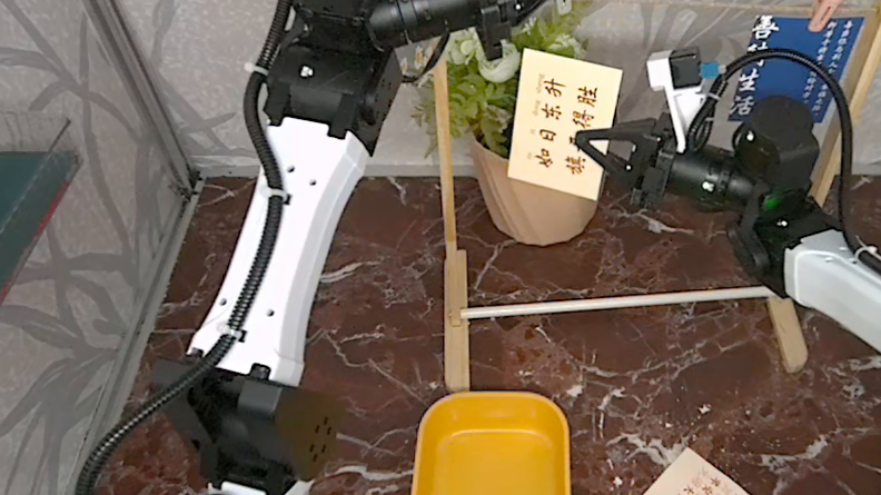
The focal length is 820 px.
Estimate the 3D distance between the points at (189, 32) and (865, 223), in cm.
96.7
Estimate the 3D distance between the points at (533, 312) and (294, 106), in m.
0.556
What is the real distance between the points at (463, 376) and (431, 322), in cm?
9.9
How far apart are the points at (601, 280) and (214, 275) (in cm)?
52.4
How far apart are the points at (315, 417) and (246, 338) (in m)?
0.082
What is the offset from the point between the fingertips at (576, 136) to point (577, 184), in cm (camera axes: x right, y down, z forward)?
0.2, 4.7, 1.8
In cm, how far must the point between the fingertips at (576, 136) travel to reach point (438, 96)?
14.8
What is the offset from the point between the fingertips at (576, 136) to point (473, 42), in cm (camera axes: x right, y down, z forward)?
-11.2, -11.8, 9.9
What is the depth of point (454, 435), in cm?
94.6
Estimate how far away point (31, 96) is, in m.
0.923
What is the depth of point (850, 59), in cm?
78.5
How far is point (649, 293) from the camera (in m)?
1.096
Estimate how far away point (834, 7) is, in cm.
72.3
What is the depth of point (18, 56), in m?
0.896
